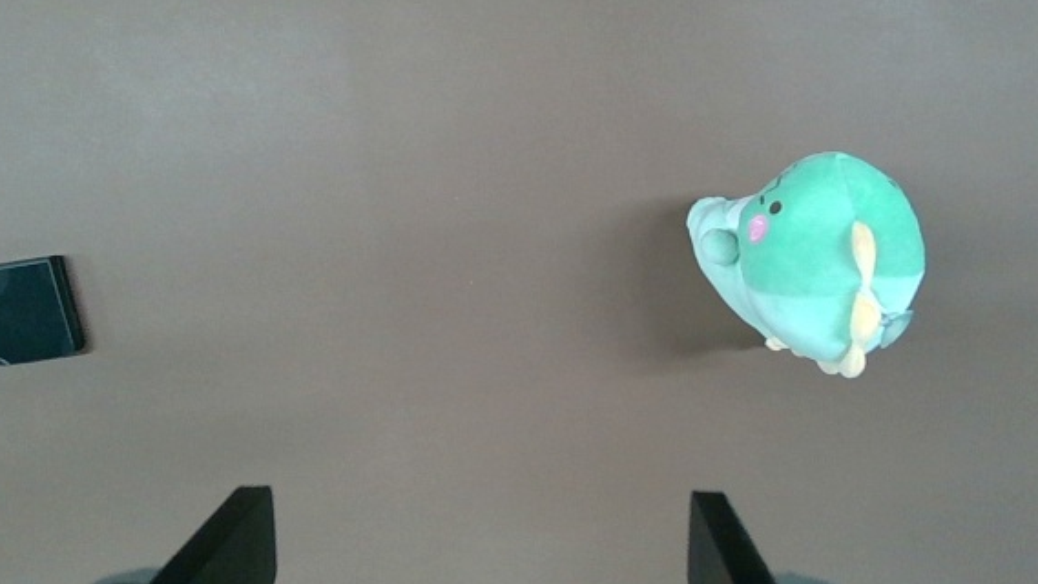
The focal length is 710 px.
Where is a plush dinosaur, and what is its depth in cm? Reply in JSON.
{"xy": [816, 258], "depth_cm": 38.9}
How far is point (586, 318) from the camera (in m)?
0.584
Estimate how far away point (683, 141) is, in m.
0.557
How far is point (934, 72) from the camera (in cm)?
54.3
